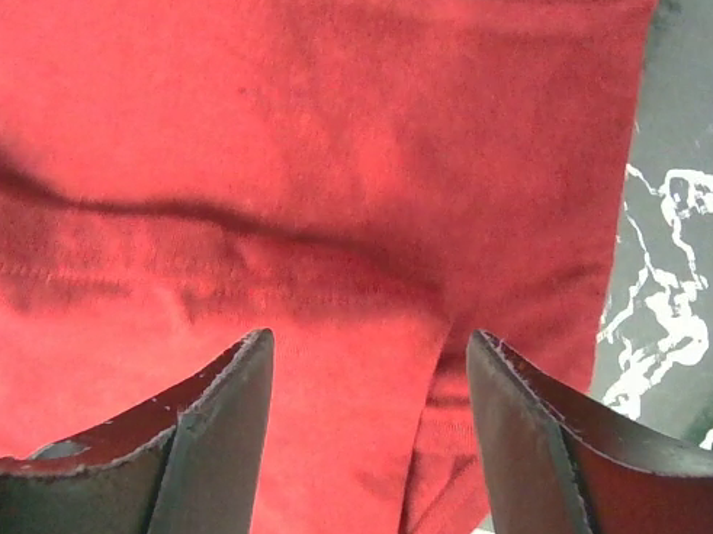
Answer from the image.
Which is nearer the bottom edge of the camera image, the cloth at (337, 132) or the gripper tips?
The gripper tips.
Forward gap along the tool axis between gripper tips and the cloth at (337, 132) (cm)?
5.6 cm.
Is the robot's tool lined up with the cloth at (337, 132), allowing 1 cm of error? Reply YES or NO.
NO.
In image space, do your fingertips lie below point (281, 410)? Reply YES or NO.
NO.
